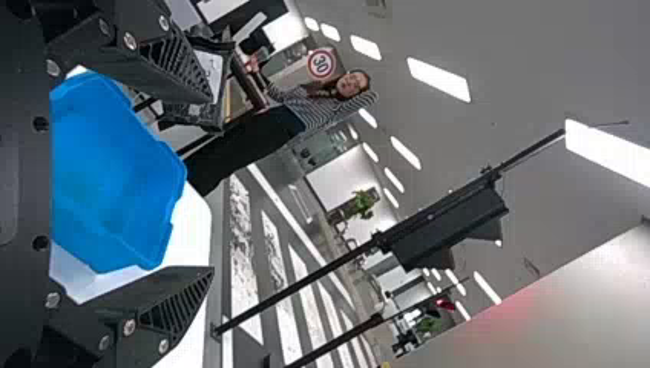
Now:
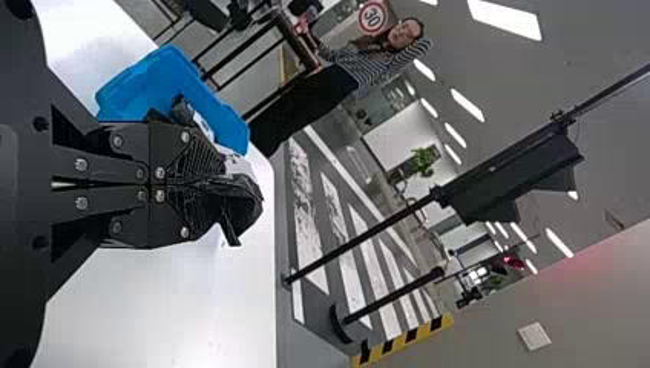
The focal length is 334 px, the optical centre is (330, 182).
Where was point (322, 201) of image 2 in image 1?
[261, 241]
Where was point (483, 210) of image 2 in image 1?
[422, 257]
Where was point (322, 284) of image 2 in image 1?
[256, 332]
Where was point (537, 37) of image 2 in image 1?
[466, 99]
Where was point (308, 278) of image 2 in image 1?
[241, 326]
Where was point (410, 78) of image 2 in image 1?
[353, 123]
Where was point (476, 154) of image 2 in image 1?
[412, 198]
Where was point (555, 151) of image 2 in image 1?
[485, 202]
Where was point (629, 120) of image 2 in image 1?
[541, 177]
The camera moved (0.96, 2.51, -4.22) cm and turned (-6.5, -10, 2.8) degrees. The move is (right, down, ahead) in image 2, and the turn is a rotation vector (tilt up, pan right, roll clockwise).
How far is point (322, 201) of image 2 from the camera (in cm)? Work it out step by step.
Match in image 1: (261, 241)
Lens distortion: small
With the camera's turn undone = (261, 241) rotated by (6.5, 10, -2.8) degrees = (323, 203)
Parallax in y = 203 - 201 = 2 px, too small to triangulate
Estimated depth ≈ 394.1 cm
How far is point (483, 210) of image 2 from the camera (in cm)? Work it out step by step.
Match in image 1: (422, 257)
Lens distortion: small
With the camera's turn undone = (422, 257) rotated by (6.5, 10, -2.8) degrees = (489, 215)
Parallax in x = 489 - 483 = 6 px, too small to triangulate
Estimated depth ≈ 187.7 cm
